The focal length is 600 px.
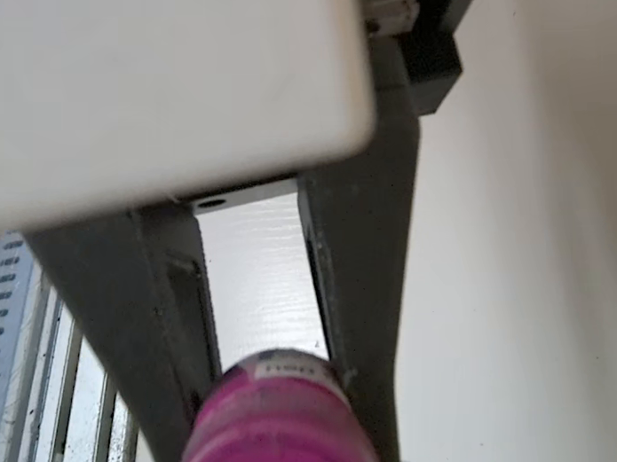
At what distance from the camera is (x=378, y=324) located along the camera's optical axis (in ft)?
0.35

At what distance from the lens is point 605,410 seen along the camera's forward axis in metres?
0.24

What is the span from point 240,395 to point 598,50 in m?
0.27

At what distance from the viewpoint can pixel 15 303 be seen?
36.8cm

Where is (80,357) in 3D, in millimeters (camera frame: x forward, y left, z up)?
(343, 133, -67)

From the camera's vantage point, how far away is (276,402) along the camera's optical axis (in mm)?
91

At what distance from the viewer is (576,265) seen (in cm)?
26.0

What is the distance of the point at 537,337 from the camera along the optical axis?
0.26 meters

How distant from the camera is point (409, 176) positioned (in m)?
0.10

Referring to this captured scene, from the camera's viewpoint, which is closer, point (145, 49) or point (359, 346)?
point (145, 49)

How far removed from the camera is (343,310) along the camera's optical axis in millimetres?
105

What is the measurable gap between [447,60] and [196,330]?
0.07 meters

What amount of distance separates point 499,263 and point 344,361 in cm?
18.1

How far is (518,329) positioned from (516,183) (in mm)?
63

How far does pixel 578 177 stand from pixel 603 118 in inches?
1.16

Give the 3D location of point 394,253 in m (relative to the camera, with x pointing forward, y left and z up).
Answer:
(0.104, -0.014, -0.003)

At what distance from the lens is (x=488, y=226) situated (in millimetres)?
279

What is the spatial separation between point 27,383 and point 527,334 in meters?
0.27

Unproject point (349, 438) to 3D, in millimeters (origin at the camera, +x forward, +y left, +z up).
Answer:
(89, -5, -27)
